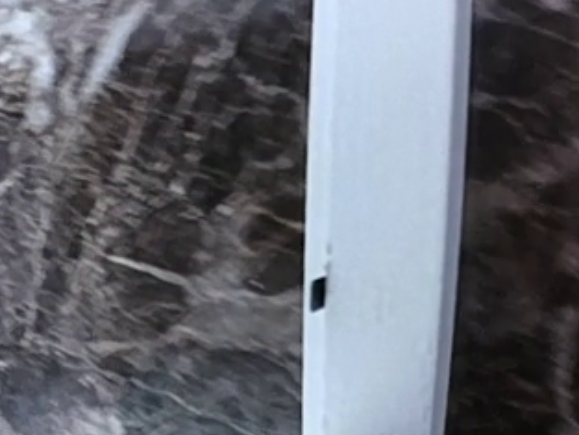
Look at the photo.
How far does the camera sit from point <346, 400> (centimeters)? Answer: 8.2 cm
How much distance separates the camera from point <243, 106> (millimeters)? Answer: 99 mm
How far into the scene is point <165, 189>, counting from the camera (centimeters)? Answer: 10.7 cm
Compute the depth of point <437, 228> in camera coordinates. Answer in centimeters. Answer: 7.6 cm
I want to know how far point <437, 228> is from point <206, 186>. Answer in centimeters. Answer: 4.3 cm
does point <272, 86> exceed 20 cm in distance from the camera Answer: no
